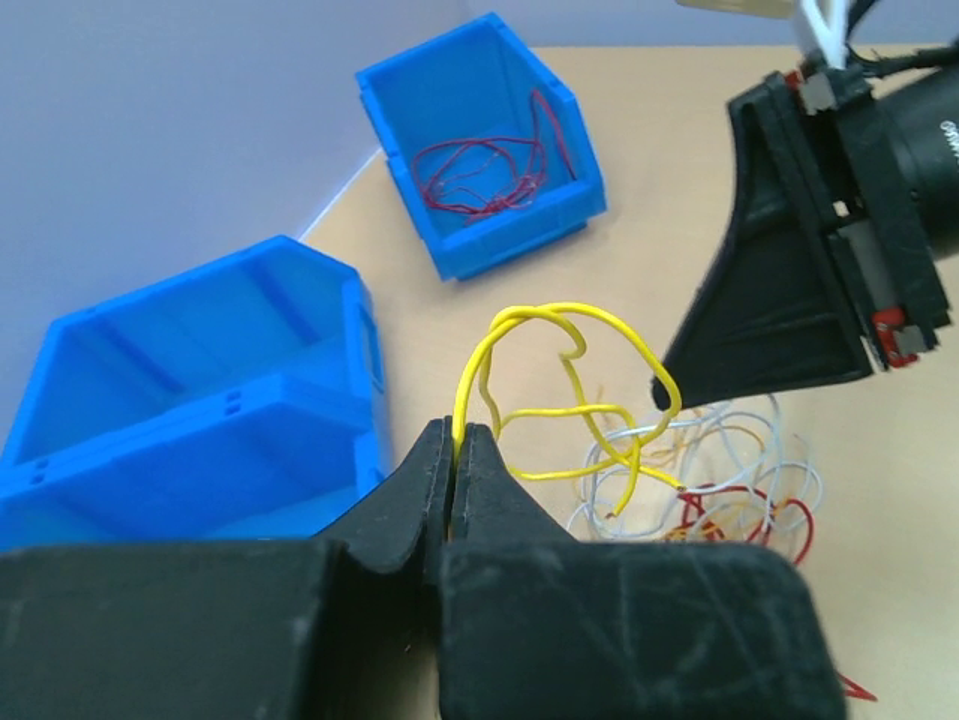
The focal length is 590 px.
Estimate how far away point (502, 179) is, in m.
0.588
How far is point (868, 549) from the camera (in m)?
0.315
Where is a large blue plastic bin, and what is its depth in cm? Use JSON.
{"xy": [201, 405], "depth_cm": 35.6}
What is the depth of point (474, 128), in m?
0.639
